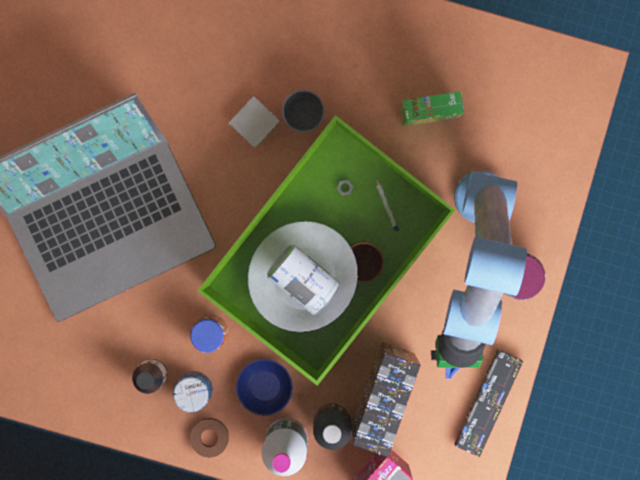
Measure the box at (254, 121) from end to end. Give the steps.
Physical size: about 6.4 cm
Opposite edges: (242, 135), (266, 109)
Apparent size = sqrt((266 - 242)^2 + (135 - 109)^2) = 35 px
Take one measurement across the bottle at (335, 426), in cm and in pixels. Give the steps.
Physical size: about 6.6 cm
Opposite edges: (313, 426), (351, 426)
Apparent size = 351 - 313 = 38 px
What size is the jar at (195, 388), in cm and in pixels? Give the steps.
Physical size: about 7.2 cm
Opposite edges: (178, 406), (207, 377)
Apparent size = sqrt((207 - 178)^2 + (406 - 377)^2) = 41 px
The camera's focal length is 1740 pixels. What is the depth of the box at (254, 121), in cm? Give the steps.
Depth = focal length * physical size / apparent size = 1740 * 6.4 / 35 = 318.2 cm
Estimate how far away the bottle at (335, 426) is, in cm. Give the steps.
Depth = focal length * physical size / apparent size = 1740 * 6.6 / 38 = 302.2 cm
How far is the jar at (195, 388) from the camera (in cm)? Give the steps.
Depth = focal length * physical size / apparent size = 1740 * 7.2 / 41 = 305.6 cm
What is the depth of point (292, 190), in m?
3.12
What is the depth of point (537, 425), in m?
3.85
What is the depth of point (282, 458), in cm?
283.5
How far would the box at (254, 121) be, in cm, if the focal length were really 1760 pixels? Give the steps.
Depth = focal length * physical size / apparent size = 1760 * 6.4 / 35 = 321.8 cm
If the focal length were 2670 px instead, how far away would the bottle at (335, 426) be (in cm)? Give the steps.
Depth = focal length * physical size / apparent size = 2670 * 6.6 / 38 = 463.7 cm
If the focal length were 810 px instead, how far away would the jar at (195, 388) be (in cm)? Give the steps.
Depth = focal length * physical size / apparent size = 810 * 7.2 / 41 = 142.2 cm
